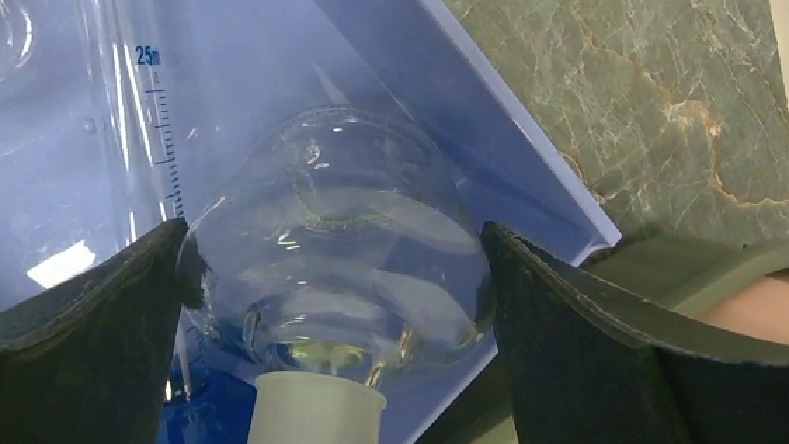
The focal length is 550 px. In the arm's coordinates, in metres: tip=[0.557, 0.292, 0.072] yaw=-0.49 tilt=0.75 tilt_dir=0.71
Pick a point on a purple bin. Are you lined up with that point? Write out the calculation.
Purple bin: at (361, 3)
Going straight down, the gripper lands at: (337, 233)
Error right in the image: about 0.010 m
Error up in the image: about 0.062 m
Image right, in the arm's axes = (cos(yaw), sin(yaw)) = (cos(-0.49), sin(-0.49)) = (0.882, -0.471)
Image up, in the arm's axes = (-sin(yaw), cos(yaw)) = (0.471, 0.882)
Move = error right * image right + error up * image up = 0.010 * (0.882, -0.471) + 0.062 * (0.471, 0.882) = (0.038, 0.050) m
Goal = tip + move = (0.557, 0.292) + (0.038, 0.050) = (0.595, 0.342) m
Length of the move = sqrt(0.038^2 + 0.050^2) = 0.063 m
Lined up (within 0.02 m)? 0.063 >= 0.02, so no
